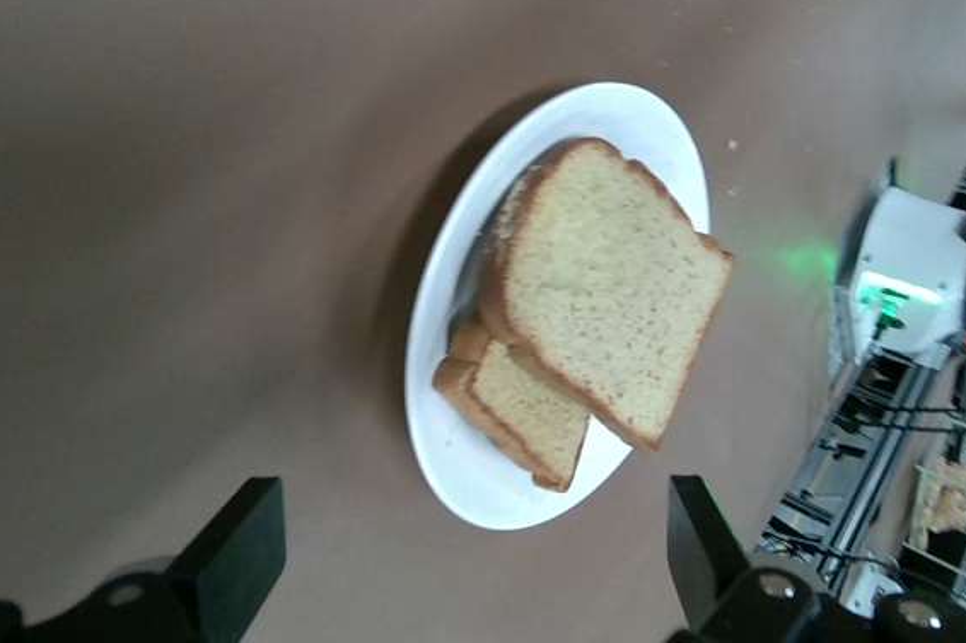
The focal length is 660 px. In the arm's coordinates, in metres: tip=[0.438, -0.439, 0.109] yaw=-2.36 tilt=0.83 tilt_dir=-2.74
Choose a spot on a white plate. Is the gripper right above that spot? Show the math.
White plate: at (477, 481)
Where the gripper would land: (259, 334)
Offset right in the picture ≈ 0.081 m
Offset up in the picture ≈ -0.106 m
Picture right, in the arm's axes = (cos(yaw), sin(yaw)) = (cos(-2.36), sin(-2.36)) = (-0.710, -0.704)
Picture up, in the arm's axes = (-sin(yaw), cos(yaw)) = (0.704, -0.710)
Move = offset right * picture right + offset up * picture up = 0.081 * (-0.710, -0.704) + (-0.106) * (0.704, -0.710) = (-0.132, 0.018) m
Goal = tip + move = (0.438, -0.439) + (-0.132, 0.018) = (0.306, -0.421) m
Length of the move = sqrt((-0.132)^2 + 0.018^2) = 0.133 m
Lined up (within 0.02 m)? 0.133 >= 0.02, so no
